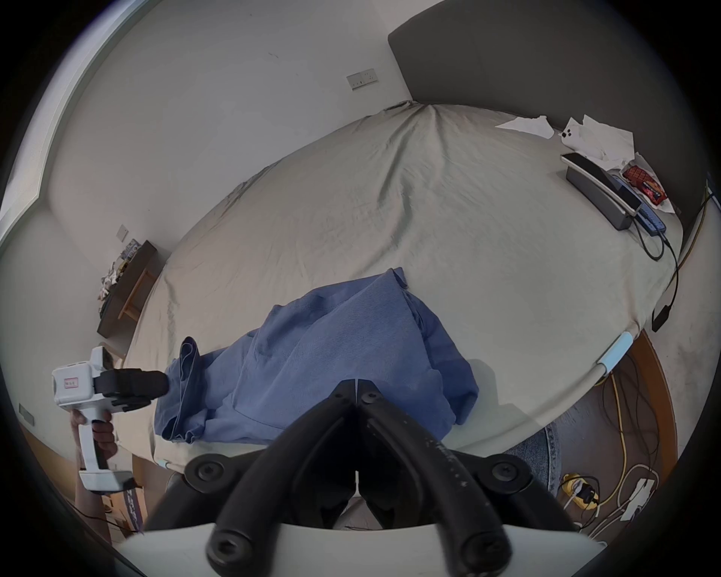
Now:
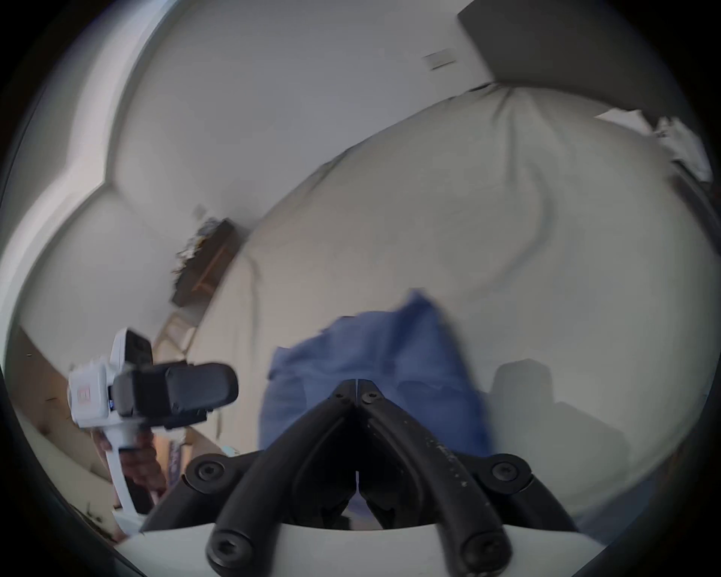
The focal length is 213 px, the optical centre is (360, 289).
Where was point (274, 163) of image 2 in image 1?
[193, 183]
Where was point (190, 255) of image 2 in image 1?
[114, 280]
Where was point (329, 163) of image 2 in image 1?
[245, 183]
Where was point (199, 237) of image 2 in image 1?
[122, 261]
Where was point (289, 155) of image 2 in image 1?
[208, 175]
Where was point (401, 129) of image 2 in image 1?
[312, 149]
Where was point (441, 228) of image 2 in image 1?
[315, 245]
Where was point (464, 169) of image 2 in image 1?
[347, 189]
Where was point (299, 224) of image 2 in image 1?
[211, 246]
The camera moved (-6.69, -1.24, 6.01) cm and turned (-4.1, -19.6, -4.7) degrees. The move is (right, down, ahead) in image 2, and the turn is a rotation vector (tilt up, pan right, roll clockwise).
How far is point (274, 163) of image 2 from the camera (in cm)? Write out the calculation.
Same point in image 1: (193, 183)
Lens distortion: too large to triangulate
Estimated depth ≈ 123.8 cm
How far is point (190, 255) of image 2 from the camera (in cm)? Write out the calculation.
Same point in image 1: (114, 280)
Lens distortion: too large to triangulate
Estimated depth ≈ 151.1 cm
